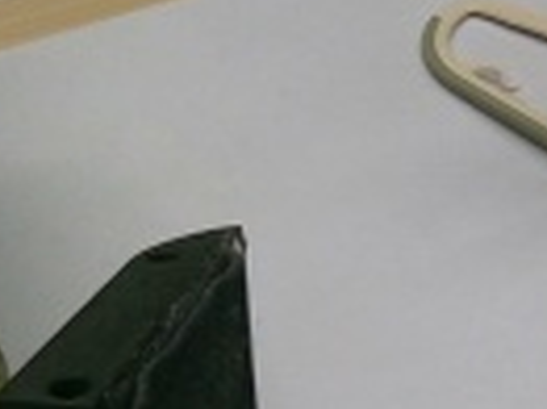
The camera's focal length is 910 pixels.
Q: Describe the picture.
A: A dark, worn gripper finger reaches over a plain white surface, with a beige looped object at the upper right and a light wood-coloured area in the upper left corner.
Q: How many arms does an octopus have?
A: An octopus has eight arms.
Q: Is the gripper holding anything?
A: No, nothing can be seen held by the dark gripper part in view.
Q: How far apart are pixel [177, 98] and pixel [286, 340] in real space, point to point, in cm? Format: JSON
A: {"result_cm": 15.7}
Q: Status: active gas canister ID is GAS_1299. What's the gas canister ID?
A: GAS_1299
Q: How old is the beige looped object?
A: I can't tell its age from a photo.
